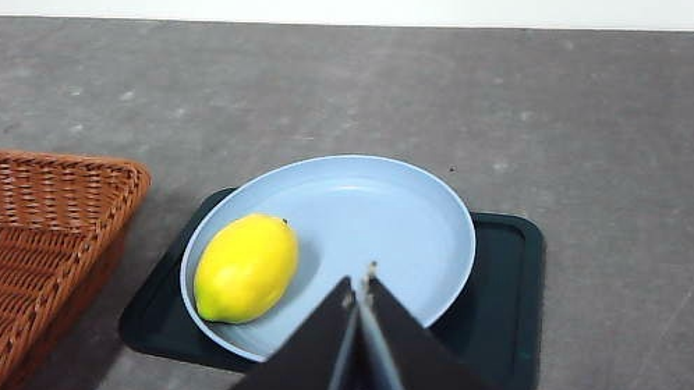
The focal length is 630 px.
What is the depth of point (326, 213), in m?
0.48
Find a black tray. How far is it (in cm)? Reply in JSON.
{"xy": [509, 300], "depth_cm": 40.6}
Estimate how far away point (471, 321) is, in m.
0.40
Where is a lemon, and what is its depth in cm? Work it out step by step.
Position in the image: (245, 266)
Edge pixels: (230, 324), (263, 214)
Span in the image = √((263 − 230)² + (324 − 214)²) = 115 px
Real span ≈ 7.1 cm
Distance = focal length × real span ÷ span in the image = 630 × 7.1 ÷ 115 = 38.9 cm
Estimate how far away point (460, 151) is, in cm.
55.1
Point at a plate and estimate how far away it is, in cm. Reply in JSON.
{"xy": [383, 216], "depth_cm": 46.9}
